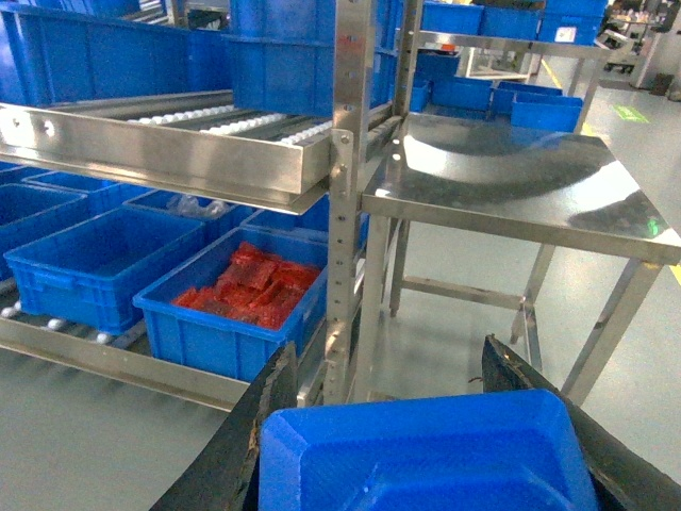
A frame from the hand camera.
Prompt: distance camera the surface at (241, 444)
(A) 3.0 centimetres
(B) 6.5 centimetres
Response: (B)

Prompt: distance camera the blue bin @ (64, 293)
(A) 104.5 centimetres
(B) 26.2 centimetres
(C) 13.1 centimetres
(D) 52.4 centimetres
Response: (A)

Prompt: distance camera the surface at (113, 302)
(A) 102.1 centimetres
(B) 442.5 centimetres
(C) 271.4 centimetres
(D) 166.5 centimetres
Response: (A)

Prompt: distance camera the surface at (39, 349)
(A) 108.1 centimetres
(B) 513.2 centimetres
(C) 235.5 centimetres
(D) 49.6 centimetres
Response: (A)

Prompt: distance camera the surface at (376, 266)
(A) 125.4 centimetres
(B) 63.2 centimetres
(C) 89.0 centimetres
Response: (C)

Prompt: distance camera the surface at (617, 253)
(A) 102.2 centimetres
(B) 72.6 centimetres
Response: (B)

Prompt: Work out how far the surface at (315, 81) is from the camera's viewpoint.
(A) 171.4 centimetres
(B) 102.1 centimetres
(C) 287.7 centimetres
(D) 482.9 centimetres
Response: (B)

